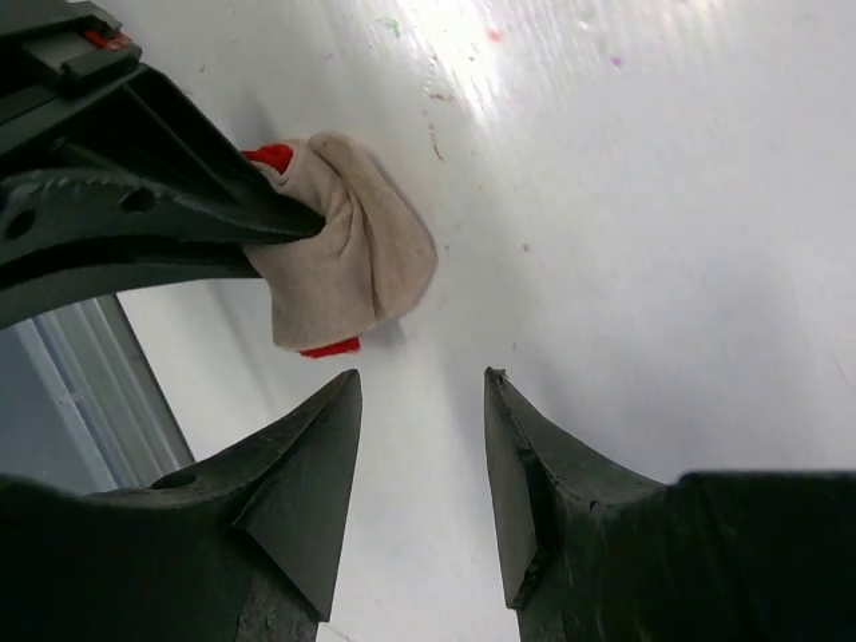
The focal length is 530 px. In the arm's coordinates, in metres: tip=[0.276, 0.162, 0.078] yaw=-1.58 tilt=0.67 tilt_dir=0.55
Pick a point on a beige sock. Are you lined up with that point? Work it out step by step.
Beige sock: pixel (352, 277)
Where the gripper would land if lowered vertically: (493, 315)
Gap right in the image ≈ -0.048 m
Gap up in the image ≈ 0.017 m
Image right, in the arm's axes = (cos(yaw), sin(yaw)) = (cos(-1.58), sin(-1.58)) = (-0.009, -1.000)
Image up, in the arm's axes = (-sin(yaw), cos(yaw)) = (1.000, -0.009)
Move = gap right · image right + gap up · image up = -0.048 · (-0.009, -1.000) + 0.017 · (1.000, -0.009) = (0.017, 0.048) m
Target = tip + move = (0.276, 0.162) + (0.017, 0.048) = (0.293, 0.210) m
Length of the move = √(0.017² + 0.048²) = 0.051 m
Lined up (within 0.02 m)? 0.051 ≥ 0.02, so no
